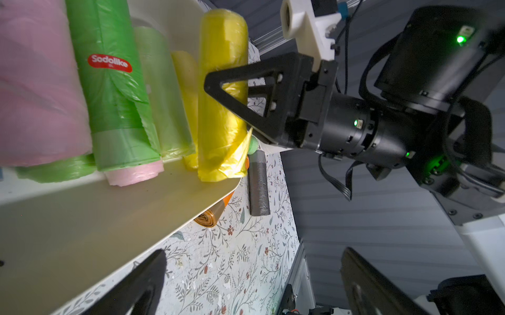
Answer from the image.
The yellow roll near [223, 135]: lateral and vertical shift needed to align the TCP? left by 2.5cm / up by 3.4cm
